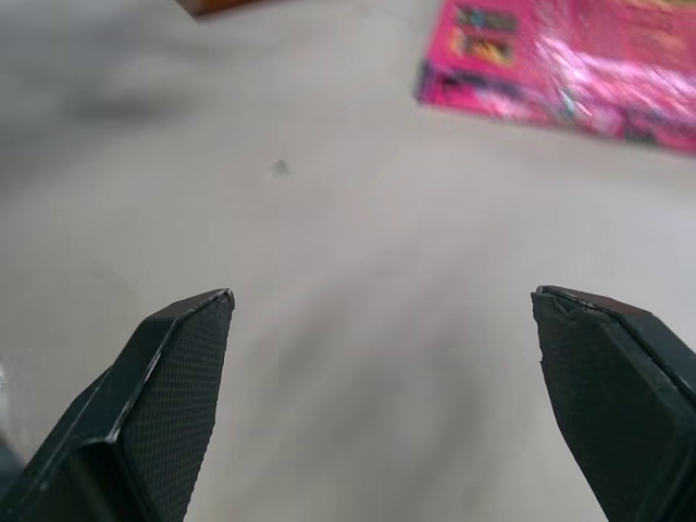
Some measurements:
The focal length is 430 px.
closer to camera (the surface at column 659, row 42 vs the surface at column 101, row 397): surface at column 101, row 397
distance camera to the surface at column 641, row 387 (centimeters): 6.3
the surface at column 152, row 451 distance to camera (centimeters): 6.2
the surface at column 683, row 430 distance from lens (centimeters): 5.6
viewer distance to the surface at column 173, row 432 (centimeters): 6.7
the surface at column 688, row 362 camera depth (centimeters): 6.3
